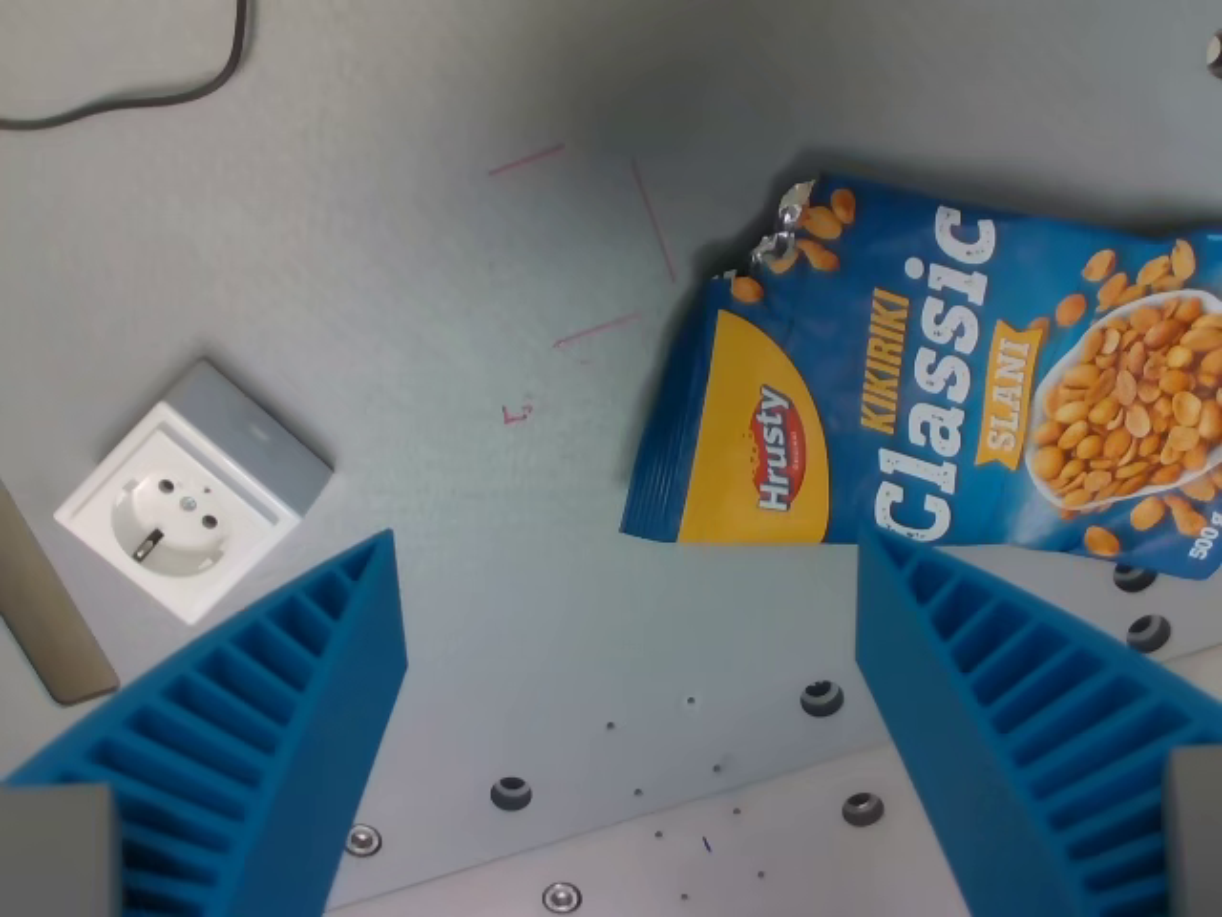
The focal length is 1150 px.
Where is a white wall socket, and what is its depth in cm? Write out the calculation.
Position in the image: (210, 482)
Opposite edges: (126, 575), (267, 414)
Span in pixels = sqrt((267 - 126)^2 + (575 - 414)^2) = 214 px
Actual span ≈ 7.5 cm
Distance = focal length * actual span / span in pixels = 1150 * 7.5 / 214 = 40.3 cm
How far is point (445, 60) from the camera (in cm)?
38.7
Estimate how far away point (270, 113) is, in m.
0.392
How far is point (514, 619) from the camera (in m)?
0.475
